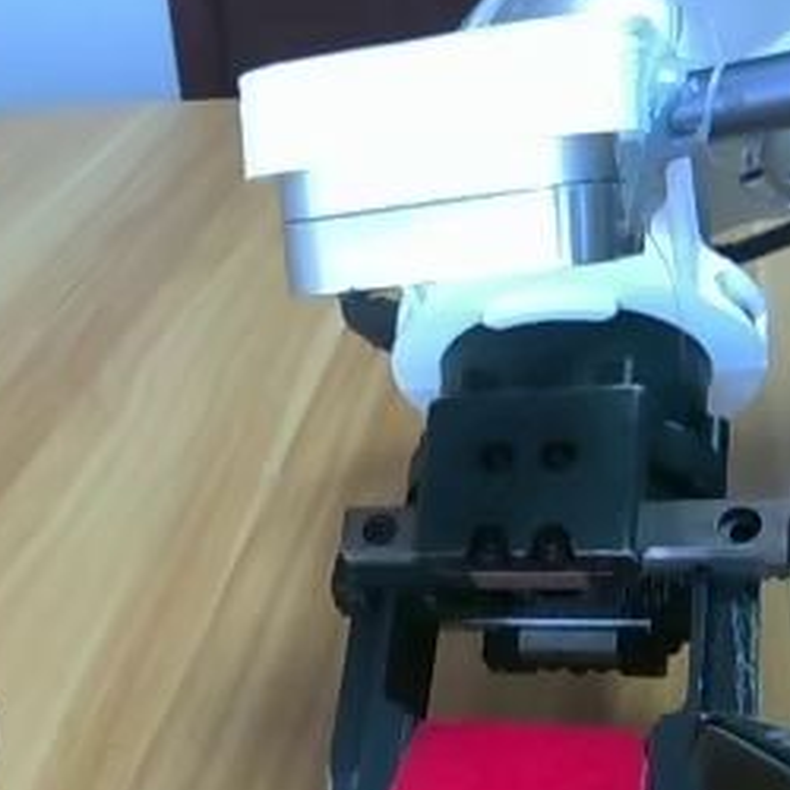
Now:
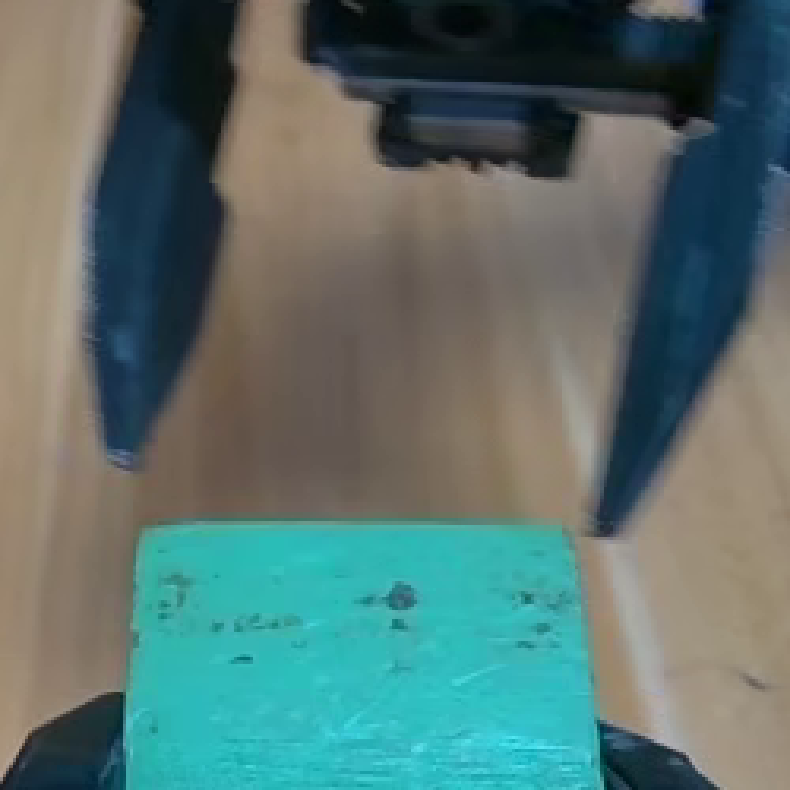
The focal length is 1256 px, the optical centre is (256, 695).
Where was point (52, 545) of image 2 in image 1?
[248, 542]
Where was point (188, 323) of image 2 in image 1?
hidden
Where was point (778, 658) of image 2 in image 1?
out of view
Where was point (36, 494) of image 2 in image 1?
[246, 502]
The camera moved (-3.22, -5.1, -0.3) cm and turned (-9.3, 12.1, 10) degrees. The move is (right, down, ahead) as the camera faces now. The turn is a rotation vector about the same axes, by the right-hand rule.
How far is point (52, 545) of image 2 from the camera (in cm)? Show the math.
Same point in image 1: (248, 542)
Lens distortion: small
Corrected for the turn = (248, 542) rotated by (9.3, -12.1, -10) degrees = (-73, 350)
Parallax in y = 350 - 545 = -195 px
Pixels from centre = 350 - 695 = -345 px
Depth = (focal length * move down - pixels from centre * move ahead) / parallax = (1256 * (-5.1) - (-345) * (-0.3)) / (-195) = (-6405.6 - 103.5) / (-195) = -6509.1 / (-195) = 33.4 cm
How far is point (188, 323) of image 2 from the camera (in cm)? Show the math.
Same point in image 1: hidden, so can't triangulate
Estimated depth ≈ 21.4 cm
